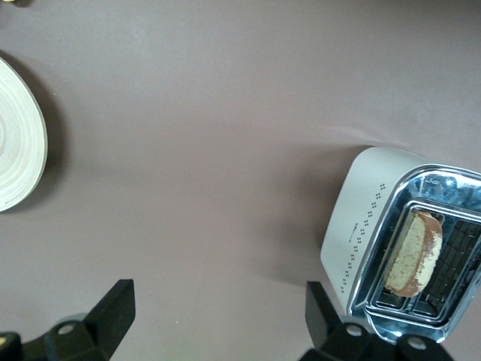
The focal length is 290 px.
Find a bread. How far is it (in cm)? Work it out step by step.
Location: (416, 252)
Edge pixels: (401, 295), (429, 214)
Size in pixels = √((429 - 401)² + (295 - 214)²) = 86 px
True size ≈ 10.1 cm
Distance from the camera = focal length · true size / size in pixels = 290 · 10.1 / 86 = 34.1 cm
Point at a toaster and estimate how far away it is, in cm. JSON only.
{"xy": [389, 183], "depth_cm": 35.9}
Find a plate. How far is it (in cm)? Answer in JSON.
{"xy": [22, 123], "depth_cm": 48.1}
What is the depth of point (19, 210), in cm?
54.5
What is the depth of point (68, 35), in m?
0.468
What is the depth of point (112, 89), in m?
0.487
